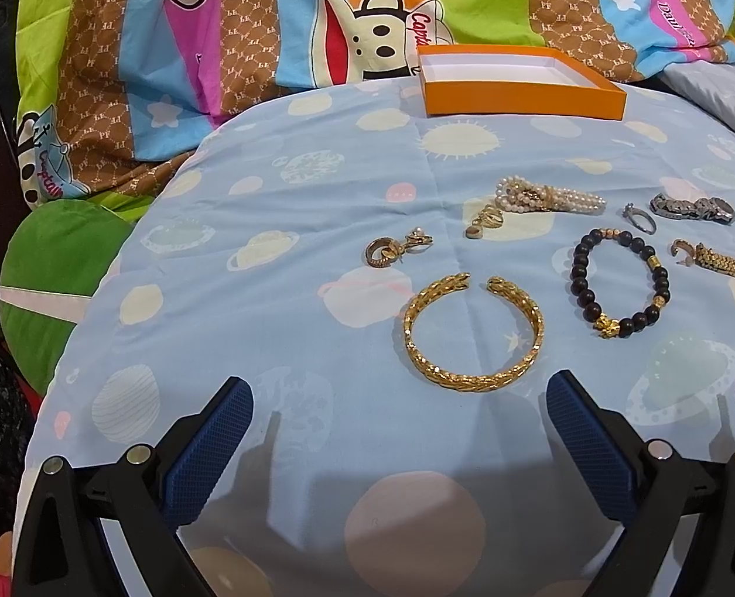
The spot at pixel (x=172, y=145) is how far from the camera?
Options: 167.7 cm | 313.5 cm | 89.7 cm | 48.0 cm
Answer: 48.0 cm
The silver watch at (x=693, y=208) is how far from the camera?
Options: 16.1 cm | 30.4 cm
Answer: 16.1 cm
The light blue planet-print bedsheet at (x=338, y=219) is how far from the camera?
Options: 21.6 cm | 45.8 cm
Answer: 21.6 cm
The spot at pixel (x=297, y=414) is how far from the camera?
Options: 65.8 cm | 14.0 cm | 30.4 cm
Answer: 14.0 cm
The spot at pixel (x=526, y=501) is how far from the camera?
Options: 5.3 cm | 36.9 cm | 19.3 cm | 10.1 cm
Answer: 10.1 cm
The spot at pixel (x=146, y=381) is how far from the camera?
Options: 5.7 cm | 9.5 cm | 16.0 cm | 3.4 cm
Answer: 16.0 cm
